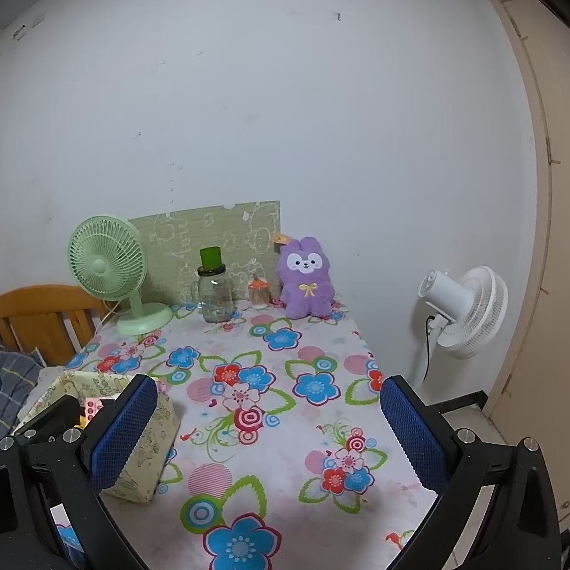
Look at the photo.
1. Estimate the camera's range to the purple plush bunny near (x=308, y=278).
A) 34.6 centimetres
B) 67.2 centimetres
B) 67.2 centimetres
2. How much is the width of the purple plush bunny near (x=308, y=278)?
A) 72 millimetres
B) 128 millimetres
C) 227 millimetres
B) 128 millimetres
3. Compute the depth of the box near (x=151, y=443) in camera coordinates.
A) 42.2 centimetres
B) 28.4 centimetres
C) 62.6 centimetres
B) 28.4 centimetres
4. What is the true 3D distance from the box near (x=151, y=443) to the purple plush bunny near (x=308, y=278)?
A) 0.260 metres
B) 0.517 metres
B) 0.517 metres
